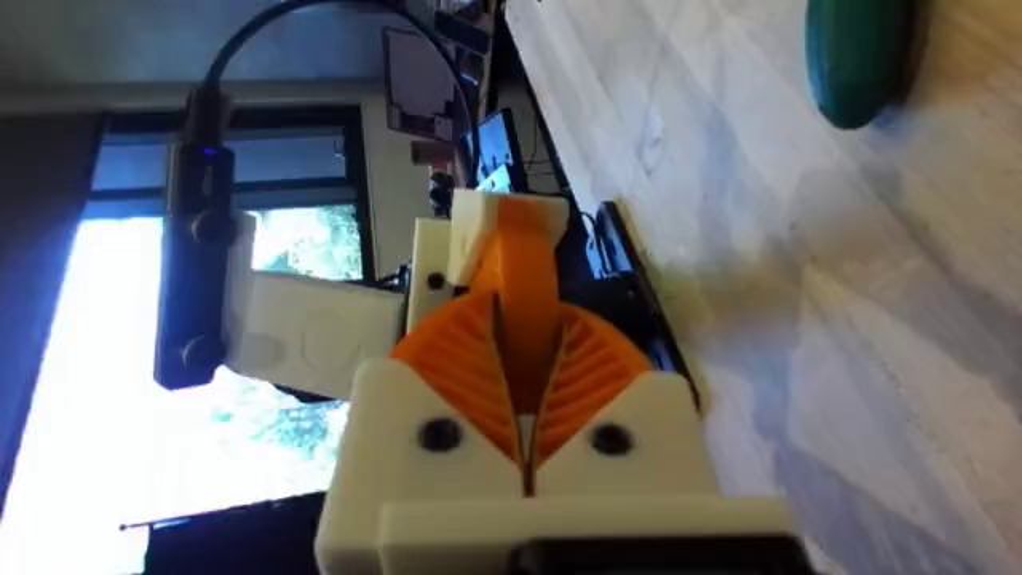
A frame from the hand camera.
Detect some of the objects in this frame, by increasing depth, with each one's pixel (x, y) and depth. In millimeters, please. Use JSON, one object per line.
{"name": "green cucumber", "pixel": [856, 50], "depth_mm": 212}
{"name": "black monitor", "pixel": [502, 166], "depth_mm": 804}
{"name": "window", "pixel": [106, 449], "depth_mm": 2249}

